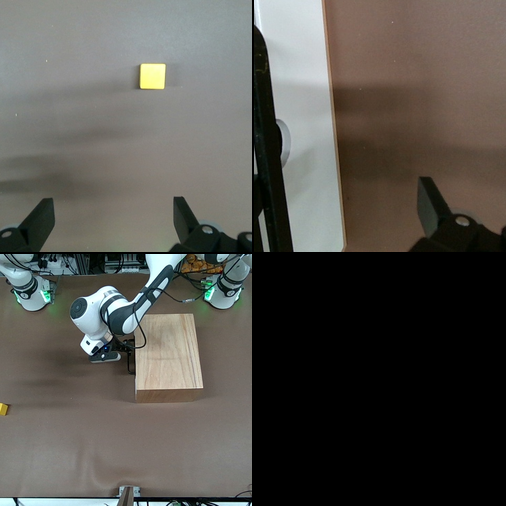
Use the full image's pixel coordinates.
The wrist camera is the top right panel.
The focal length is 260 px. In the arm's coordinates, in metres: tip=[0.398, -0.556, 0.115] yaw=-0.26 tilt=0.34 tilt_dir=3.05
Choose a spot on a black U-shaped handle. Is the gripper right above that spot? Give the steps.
Black U-shaped handle: pixel (259, 129)
Where the gripper would land: (386, 132)
Error right in the image ≈ -0.029 m
Error up in the image ≈ 0.048 m
Image right, in the arm's axes = (cos(yaw), sin(yaw)) = (cos(-0.26), sin(-0.26)) = (0.966, -0.257)
Image up, in the arm's axes = (-sin(yaw), cos(yaw)) = (0.257, 0.966)
Move = error right × image right + error up × image up = -0.029 × (0.966, -0.257) + 0.048 × (0.257, 0.966) = (-0.016, 0.054) m
Goal = tip + move = (0.398, -0.556) + (-0.016, 0.054) = (0.382, -0.502) m
Length of the move = √((-0.016)² + 0.054²) = 0.056 m
Lined up (within 0.02 m)? 0.056 ≥ 0.02, so no
